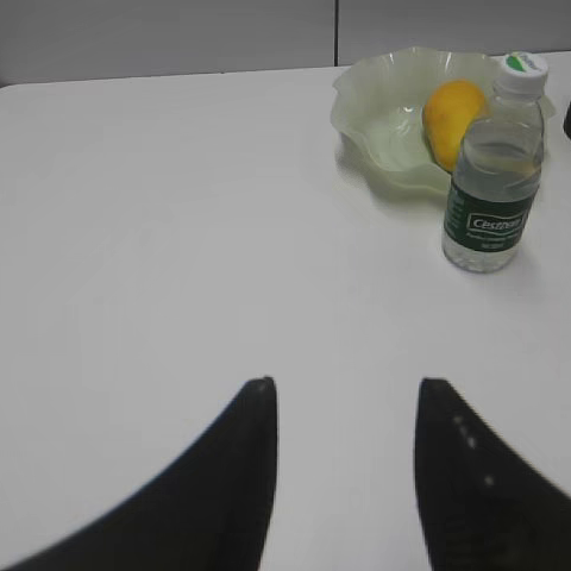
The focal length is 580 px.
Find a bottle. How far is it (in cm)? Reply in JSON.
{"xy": [496, 173], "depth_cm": 41.1}
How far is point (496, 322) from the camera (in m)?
0.441
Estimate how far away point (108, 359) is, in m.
0.414
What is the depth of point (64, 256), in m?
0.484
